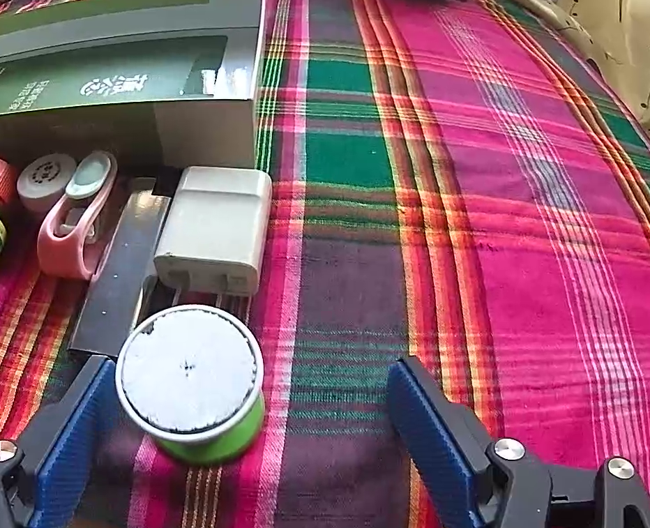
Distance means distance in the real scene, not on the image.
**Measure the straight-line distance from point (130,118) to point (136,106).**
0.7 cm

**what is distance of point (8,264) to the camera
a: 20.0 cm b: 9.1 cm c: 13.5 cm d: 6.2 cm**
c

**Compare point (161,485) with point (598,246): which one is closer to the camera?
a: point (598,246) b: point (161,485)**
b

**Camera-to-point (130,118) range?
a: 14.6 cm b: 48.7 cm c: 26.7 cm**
a

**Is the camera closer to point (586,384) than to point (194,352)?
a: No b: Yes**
a

